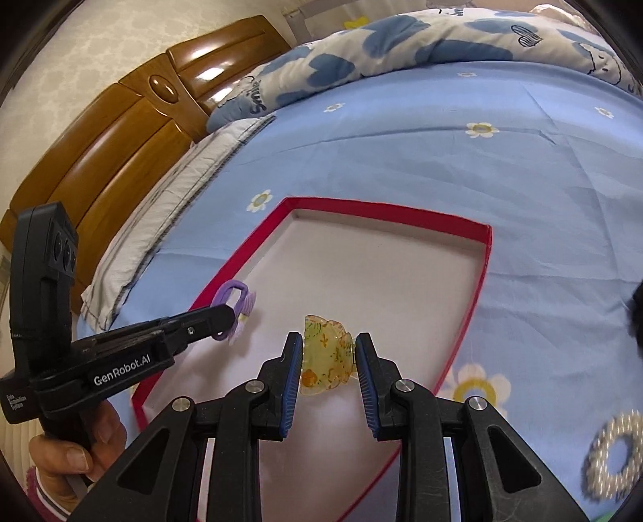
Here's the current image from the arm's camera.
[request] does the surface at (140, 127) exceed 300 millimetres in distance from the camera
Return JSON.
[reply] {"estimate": true}
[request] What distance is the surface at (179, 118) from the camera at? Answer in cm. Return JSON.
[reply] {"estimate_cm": 72.9}
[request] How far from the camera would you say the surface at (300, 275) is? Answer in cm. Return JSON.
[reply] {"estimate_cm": 21.9}
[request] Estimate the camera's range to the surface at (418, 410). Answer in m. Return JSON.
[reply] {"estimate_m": 0.063}
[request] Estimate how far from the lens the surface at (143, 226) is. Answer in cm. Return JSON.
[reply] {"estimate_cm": 44.4}
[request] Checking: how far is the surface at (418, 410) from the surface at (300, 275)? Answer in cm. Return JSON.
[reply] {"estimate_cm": 16.9}
